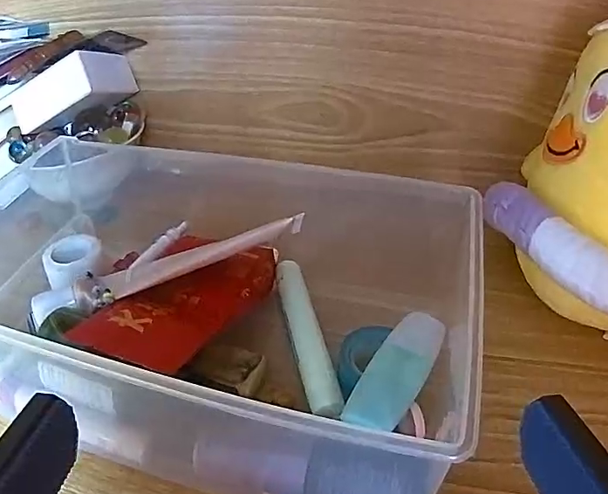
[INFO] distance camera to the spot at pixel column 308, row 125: 40 centimetres
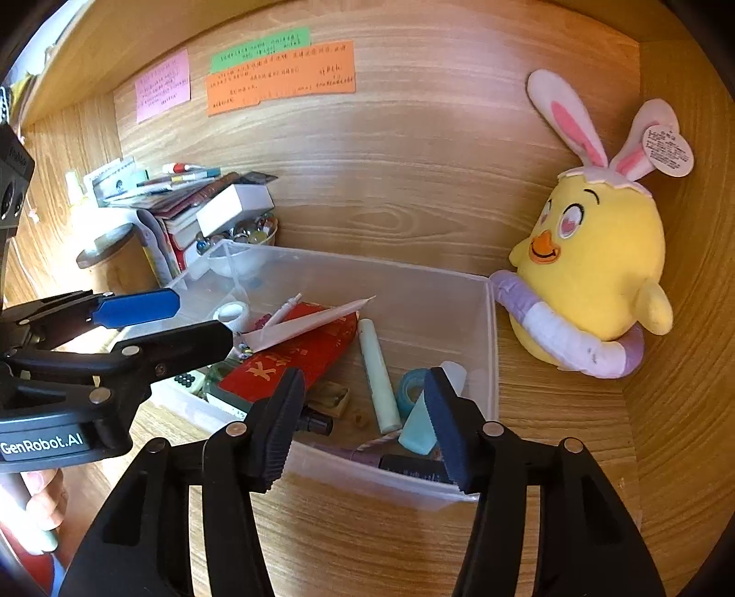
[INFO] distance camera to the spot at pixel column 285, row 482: 16 centimetres
